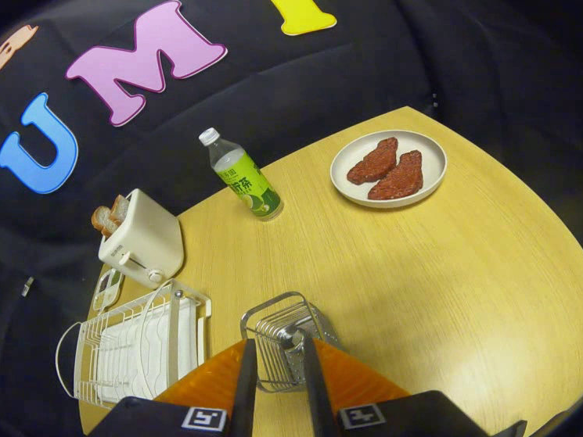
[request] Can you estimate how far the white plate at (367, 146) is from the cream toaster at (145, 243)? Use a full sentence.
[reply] Between the cream toaster at (145, 243) and the white plate at (367, 146), the distance is 48.2 cm.
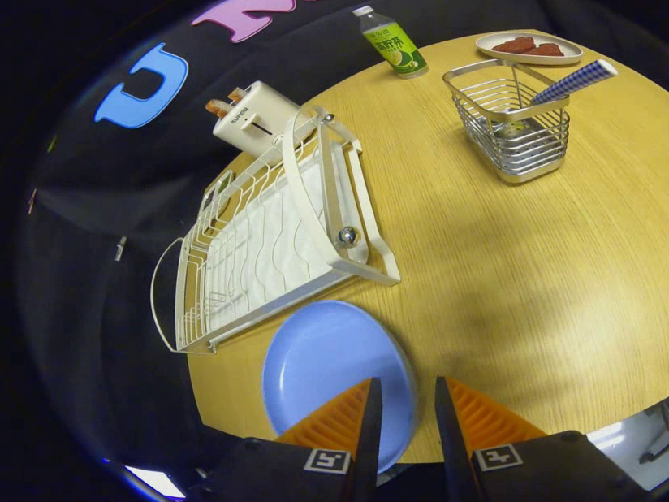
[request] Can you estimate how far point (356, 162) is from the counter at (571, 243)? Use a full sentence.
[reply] Between the counter at (571, 243) and point (356, 162), the distance is 26.8 cm.
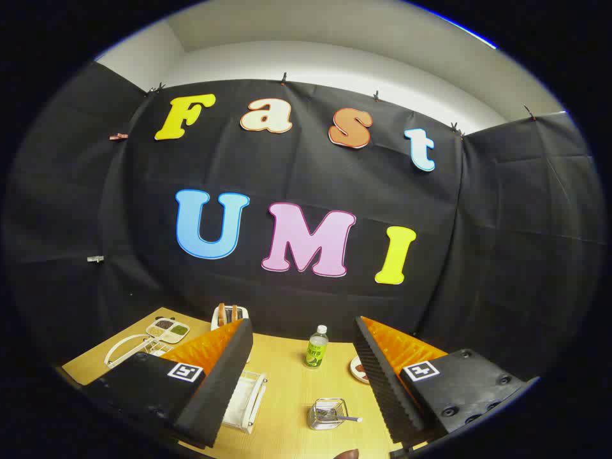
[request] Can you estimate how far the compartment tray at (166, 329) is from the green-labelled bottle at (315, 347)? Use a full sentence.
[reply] Between the green-labelled bottle at (315, 347) and the compartment tray at (166, 329), the distance is 60.2 cm.
